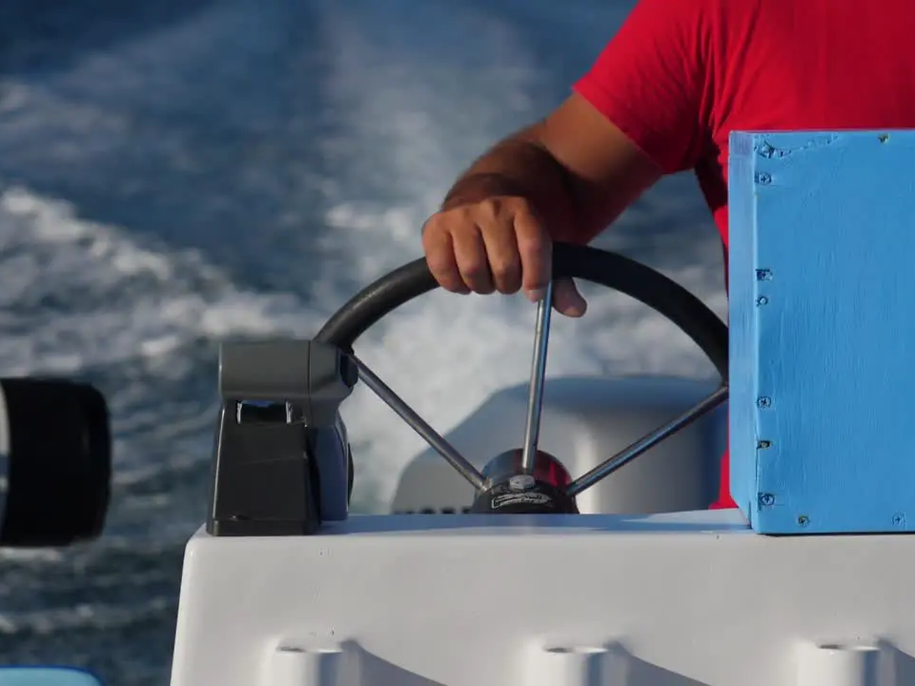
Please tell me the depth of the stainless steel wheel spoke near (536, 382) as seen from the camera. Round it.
2.0 m
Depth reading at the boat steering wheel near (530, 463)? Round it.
2.0 m
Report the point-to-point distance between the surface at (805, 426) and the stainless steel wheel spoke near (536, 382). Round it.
0.5 m
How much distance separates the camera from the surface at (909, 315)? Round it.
1.5 m
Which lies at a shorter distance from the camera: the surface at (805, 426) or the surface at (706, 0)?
the surface at (805, 426)
